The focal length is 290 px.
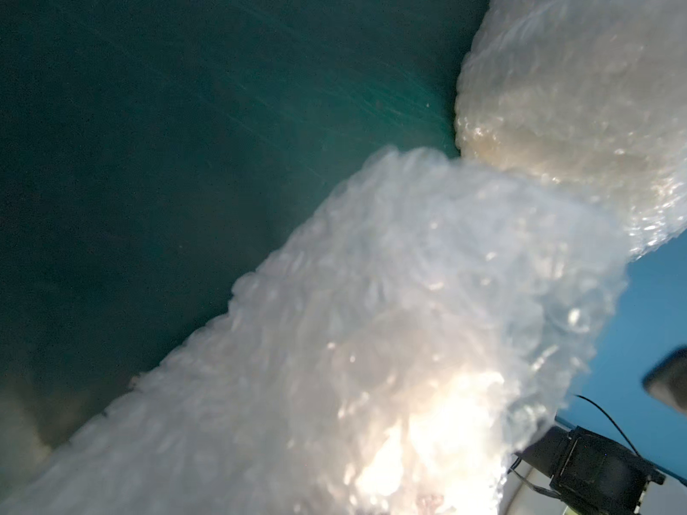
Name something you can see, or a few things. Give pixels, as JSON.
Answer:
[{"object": "wrap", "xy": [381, 333]}]

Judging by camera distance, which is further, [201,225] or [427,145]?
[427,145]

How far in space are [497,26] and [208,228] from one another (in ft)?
0.47

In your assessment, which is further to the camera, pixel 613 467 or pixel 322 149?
pixel 613 467

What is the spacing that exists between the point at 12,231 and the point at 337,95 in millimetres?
106

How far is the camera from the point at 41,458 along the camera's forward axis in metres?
0.09

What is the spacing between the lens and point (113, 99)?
77 millimetres

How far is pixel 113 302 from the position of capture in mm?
89

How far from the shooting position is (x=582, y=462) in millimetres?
340

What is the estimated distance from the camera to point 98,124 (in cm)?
7.6

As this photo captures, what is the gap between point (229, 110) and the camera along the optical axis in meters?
0.09

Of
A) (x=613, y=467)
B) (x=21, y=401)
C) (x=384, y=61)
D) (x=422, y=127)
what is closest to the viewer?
(x=21, y=401)

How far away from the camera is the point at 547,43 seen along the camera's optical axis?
0.10m

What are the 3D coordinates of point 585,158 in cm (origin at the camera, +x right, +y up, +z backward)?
(9.0, 3.5, -10.7)

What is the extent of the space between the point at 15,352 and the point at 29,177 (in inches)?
1.77

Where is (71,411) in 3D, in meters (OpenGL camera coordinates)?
(-0.085, -0.045, -0.089)

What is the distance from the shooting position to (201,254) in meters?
0.10

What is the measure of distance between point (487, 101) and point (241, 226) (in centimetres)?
12.0
